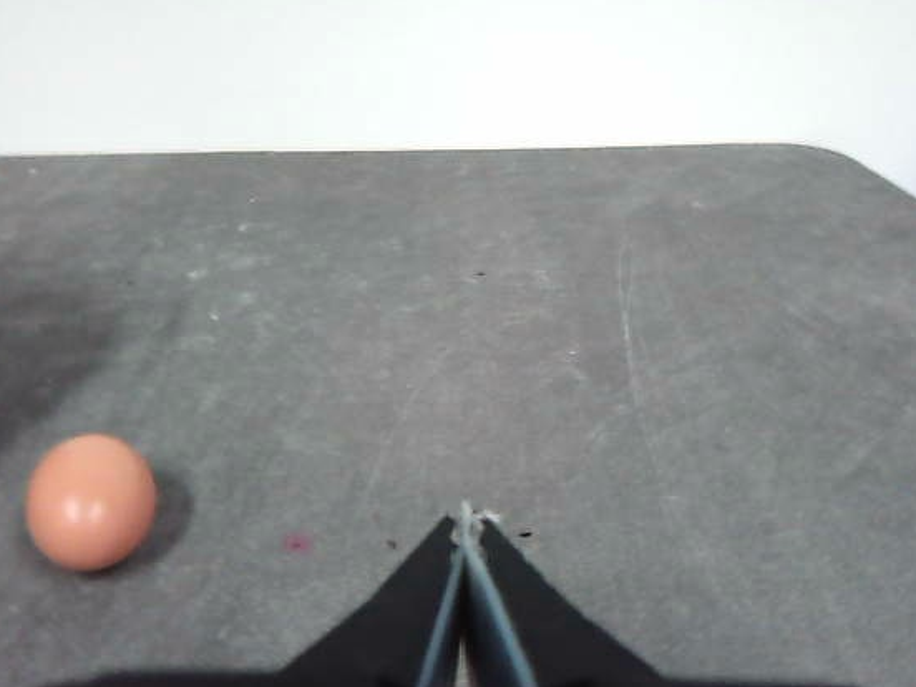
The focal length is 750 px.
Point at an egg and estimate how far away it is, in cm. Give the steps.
Position in the image: (92, 490)
Edge pixels: (44, 456), (135, 548)
Size in the image = √((135 − 44)² + (548 − 456)²) = 129 px
Real size ≈ 4.8 cm
Distance from the camera = focal length × real size / size in the image = 750 × 4.8 / 129 = 27.9 cm
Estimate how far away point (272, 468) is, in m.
0.33
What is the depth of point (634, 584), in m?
0.27
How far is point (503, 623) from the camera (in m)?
0.09
